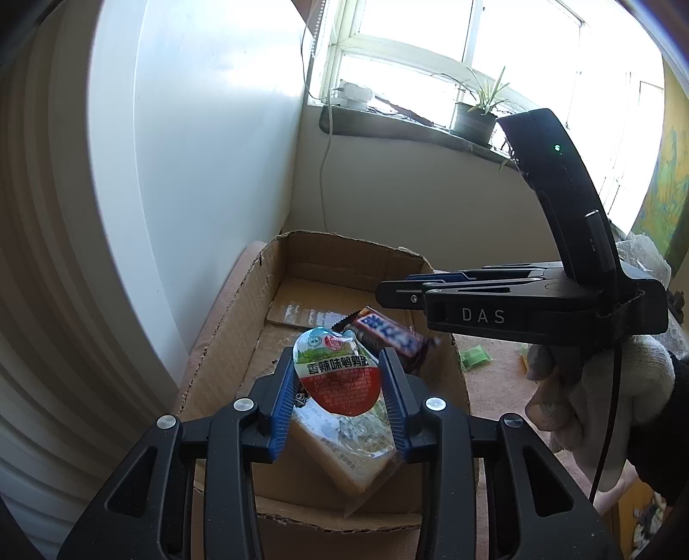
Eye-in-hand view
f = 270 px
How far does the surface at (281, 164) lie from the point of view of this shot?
About 51.3 centimetres.
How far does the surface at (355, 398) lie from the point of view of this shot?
About 10.8 centimetres.
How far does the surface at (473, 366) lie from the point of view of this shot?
About 25.3 centimetres.
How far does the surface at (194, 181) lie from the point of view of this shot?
About 18.5 centimetres.
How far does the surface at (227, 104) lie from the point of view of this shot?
About 19.6 centimetres.
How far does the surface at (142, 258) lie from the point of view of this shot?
About 12.5 centimetres.
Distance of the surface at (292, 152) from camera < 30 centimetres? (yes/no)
No.
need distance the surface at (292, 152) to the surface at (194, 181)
That's roughly 48.1 centimetres.
